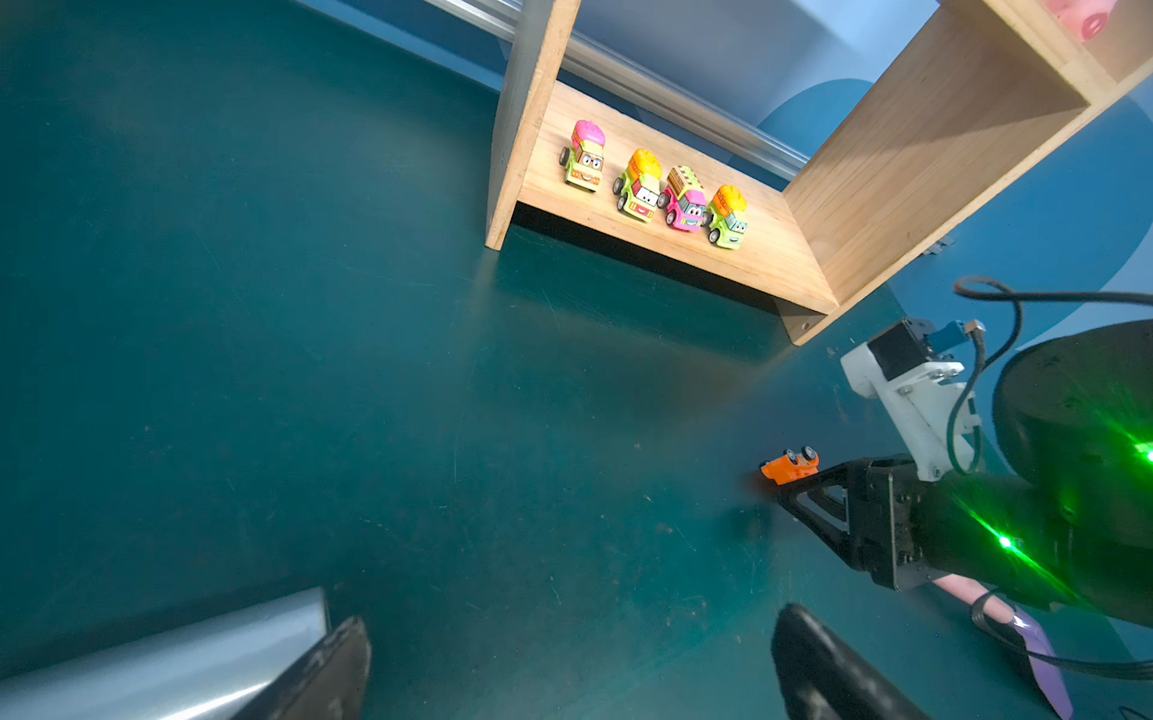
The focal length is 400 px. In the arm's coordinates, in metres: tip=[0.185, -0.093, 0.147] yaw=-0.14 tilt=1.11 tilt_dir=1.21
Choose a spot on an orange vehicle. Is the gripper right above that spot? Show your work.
Orange vehicle: pixel (794, 466)
Spot straight below the gripper: (449, 662)
Offset right in the image ≈ 0.255 m
Offset up in the image ≈ 0.128 m
Image right, in the arm's axes = (cos(yaw), sin(yaw)) = (cos(-0.14), sin(-0.14)) = (0.990, -0.140)
Image up, in the arm's axes = (-sin(yaw), cos(yaw)) = (0.140, 0.990)
Move = offset right × image right + offset up × image up = 0.255 × (0.990, -0.140) + 0.128 × (0.140, 0.990) = (0.270, 0.091) m
Target = tip + move = (0.185, -0.093) + (0.270, 0.091) = (0.455, -0.002) m
Distance to move = √(0.270² + 0.091²) = 0.285 m
Lined up (within 0.02 m)? 0.285 ≥ 0.02, so no
